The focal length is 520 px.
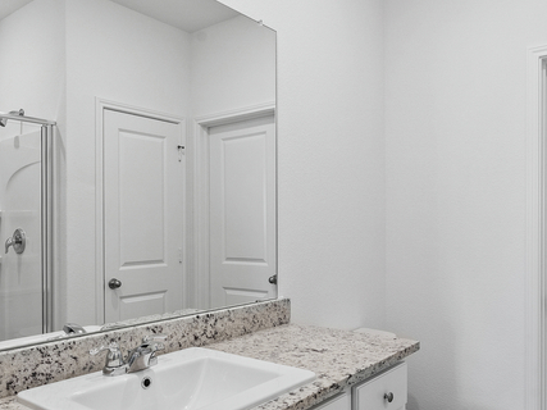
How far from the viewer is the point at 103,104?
149 cm

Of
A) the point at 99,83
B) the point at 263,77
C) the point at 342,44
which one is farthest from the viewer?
the point at 342,44

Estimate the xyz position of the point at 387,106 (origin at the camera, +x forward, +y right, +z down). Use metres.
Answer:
(2.74, 0.61, -0.51)

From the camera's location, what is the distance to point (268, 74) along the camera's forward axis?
201cm

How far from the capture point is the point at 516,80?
2297mm

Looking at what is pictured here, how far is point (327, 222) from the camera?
2.28 m

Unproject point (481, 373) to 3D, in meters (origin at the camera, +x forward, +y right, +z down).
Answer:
(2.34, 0.97, 0.79)

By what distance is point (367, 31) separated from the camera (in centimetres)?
263

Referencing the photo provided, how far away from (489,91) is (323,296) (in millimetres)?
1213

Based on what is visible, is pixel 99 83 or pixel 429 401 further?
pixel 429 401

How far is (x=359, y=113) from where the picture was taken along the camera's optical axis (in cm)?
253

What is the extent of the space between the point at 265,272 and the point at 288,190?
13.6 inches

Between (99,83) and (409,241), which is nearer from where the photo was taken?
(99,83)

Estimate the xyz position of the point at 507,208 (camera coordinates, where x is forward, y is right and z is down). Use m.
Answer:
(2.28, 1.06, 0.02)

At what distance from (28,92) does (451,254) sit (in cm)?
191

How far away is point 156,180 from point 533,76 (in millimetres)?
1677

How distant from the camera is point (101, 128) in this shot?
149 cm

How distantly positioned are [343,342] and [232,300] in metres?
0.42

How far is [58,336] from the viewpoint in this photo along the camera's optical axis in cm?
134

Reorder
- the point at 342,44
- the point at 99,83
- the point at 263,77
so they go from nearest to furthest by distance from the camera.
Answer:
the point at 99,83, the point at 263,77, the point at 342,44

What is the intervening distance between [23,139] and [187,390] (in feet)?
2.49

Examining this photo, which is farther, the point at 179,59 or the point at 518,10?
the point at 518,10

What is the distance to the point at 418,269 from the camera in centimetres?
258
